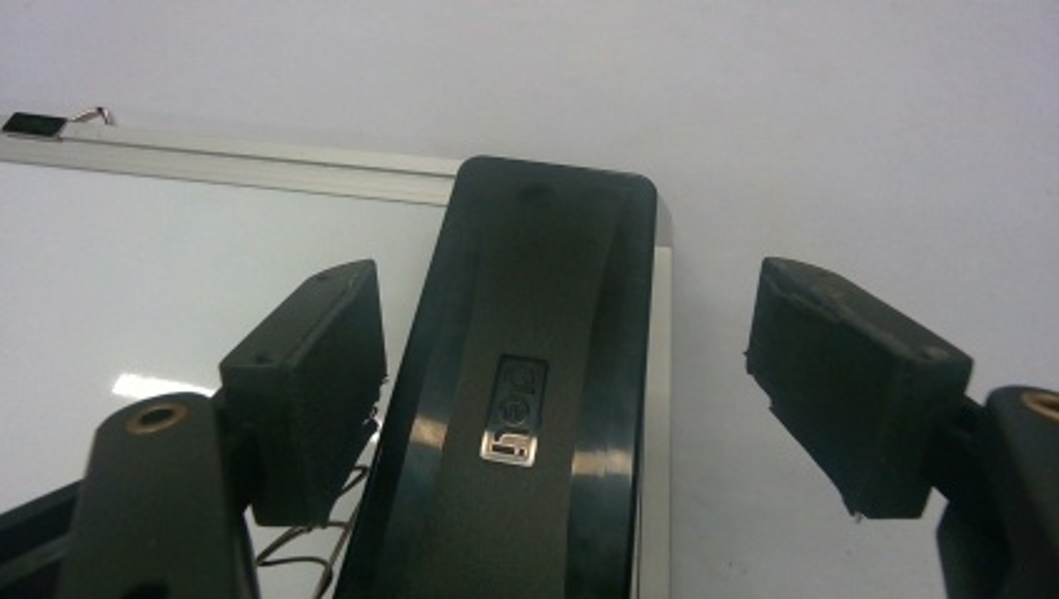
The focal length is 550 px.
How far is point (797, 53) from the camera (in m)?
0.216
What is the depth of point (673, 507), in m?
0.132
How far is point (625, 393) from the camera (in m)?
0.109
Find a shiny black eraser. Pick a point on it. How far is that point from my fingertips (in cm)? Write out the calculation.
Where the fingertips would meet: at (571, 330), depth ≈ 11.2 cm
Shiny black eraser: at (530, 385), depth ≈ 10.9 cm
Forward = object depth − fingertip depth = 10.9 − 11.2 = -0.3 cm
Right of the fingertips ≈ -0.8 cm
Down from the fingertips ≈ 1.1 cm
Total distance = √(forward² + right² + down²) = √((-0.3)² + (-0.8)² + 1.1²) = 1.4 cm
